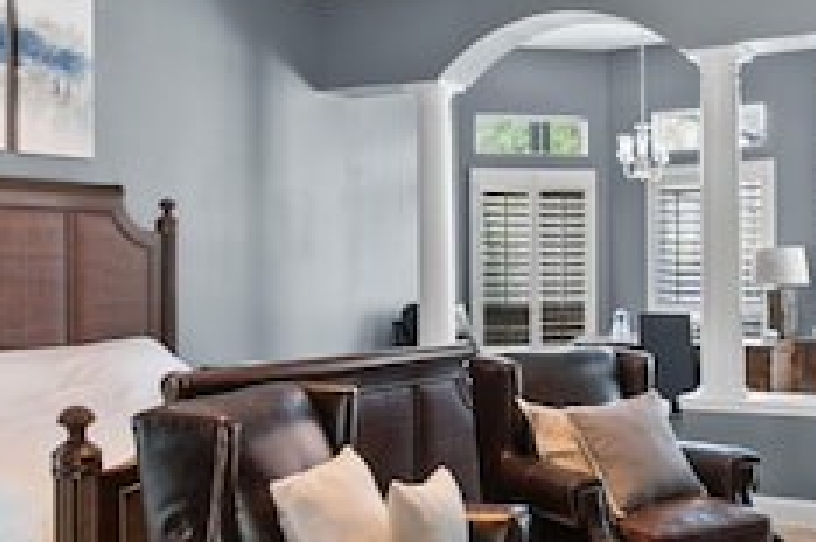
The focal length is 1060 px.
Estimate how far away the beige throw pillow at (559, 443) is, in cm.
372.5
